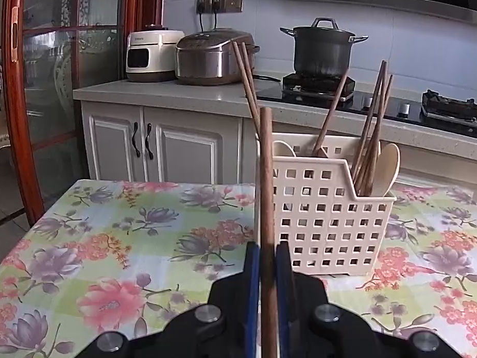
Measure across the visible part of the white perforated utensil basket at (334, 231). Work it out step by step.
True span: about 16.3 cm
Edges: (330, 274), (335, 135)
Apparent span = sqrt((335 - 330)^2 + (274 - 135)^2) = 139 px
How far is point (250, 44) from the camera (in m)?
1.228
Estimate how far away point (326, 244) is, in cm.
33.6
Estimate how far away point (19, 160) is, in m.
1.020
